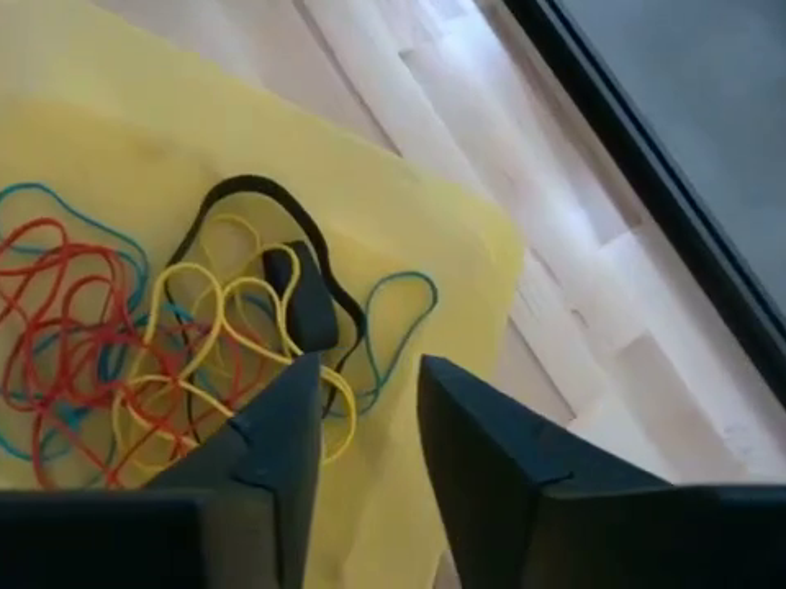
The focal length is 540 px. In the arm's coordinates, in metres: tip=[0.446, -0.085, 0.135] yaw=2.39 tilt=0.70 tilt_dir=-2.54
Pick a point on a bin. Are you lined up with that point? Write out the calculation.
Bin: at (2, 148)
Going straight down, the gripper lands at: (294, 430)
Gap right in the image ~ -0.142 m
Gap up in the image ~ 0.124 m
Image right, in the arm's axes = (cos(yaw), sin(yaw)) = (cos(2.39), sin(2.39)) = (-0.731, 0.683)
Image up, in the arm's axes = (-sin(yaw), cos(yaw)) = (-0.683, -0.731)
Move = gap right * image right + gap up * image up = -0.142 * (-0.731, 0.683) + 0.124 * (-0.683, -0.731) = (0.019, -0.188) m
New position = tip + move = (0.446, -0.085) + (0.019, -0.188) = (0.465, -0.273) m
Distance to move = sqrt(0.019**2 + (-0.188)**2) = 0.189 m
Lined up (within 0.02 m)? 0.189 >= 0.02, so no
